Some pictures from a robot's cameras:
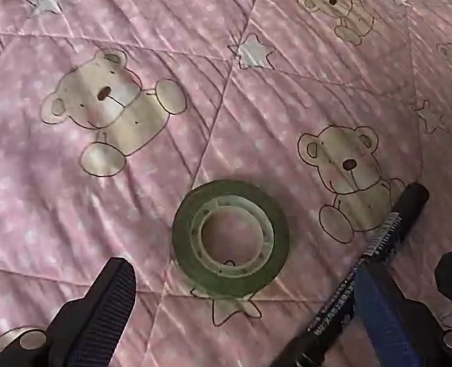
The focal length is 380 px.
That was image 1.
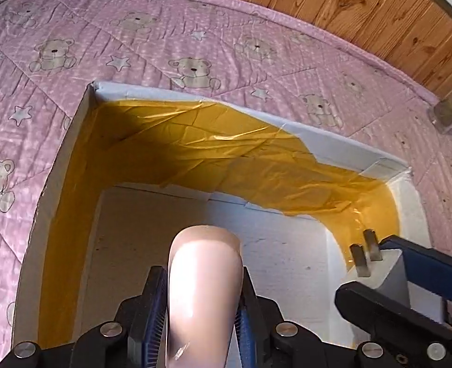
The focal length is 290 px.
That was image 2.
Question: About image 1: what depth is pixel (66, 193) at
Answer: ~14.7 centimeters

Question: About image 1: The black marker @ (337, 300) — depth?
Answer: ~14.7 centimeters

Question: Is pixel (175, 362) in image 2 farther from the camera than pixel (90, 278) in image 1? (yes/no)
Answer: No

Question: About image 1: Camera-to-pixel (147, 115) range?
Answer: ~17.0 centimeters

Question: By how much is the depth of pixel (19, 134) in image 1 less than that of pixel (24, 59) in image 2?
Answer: 11.9 centimeters

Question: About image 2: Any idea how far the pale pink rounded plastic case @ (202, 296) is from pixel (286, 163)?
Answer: ~13.2 centimeters

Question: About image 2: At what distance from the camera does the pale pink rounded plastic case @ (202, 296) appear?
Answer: ~8.7 centimeters

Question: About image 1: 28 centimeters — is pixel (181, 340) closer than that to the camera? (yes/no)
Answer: Yes

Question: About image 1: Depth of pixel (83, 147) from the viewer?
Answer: ~15.7 centimeters

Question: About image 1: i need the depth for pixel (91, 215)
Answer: ~14.7 centimeters

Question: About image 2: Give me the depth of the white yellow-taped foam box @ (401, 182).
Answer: ~19.0 centimeters

